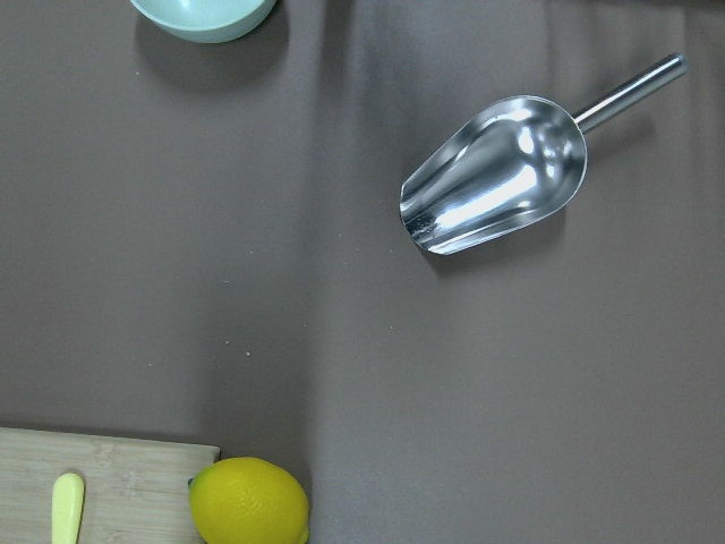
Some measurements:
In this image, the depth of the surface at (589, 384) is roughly 0.416 meters.
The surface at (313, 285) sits 0.428 meters from the camera.
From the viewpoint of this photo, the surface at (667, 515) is 0.404 meters away.
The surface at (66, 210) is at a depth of 0.438 meters.
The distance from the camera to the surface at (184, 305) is 0.428 meters.
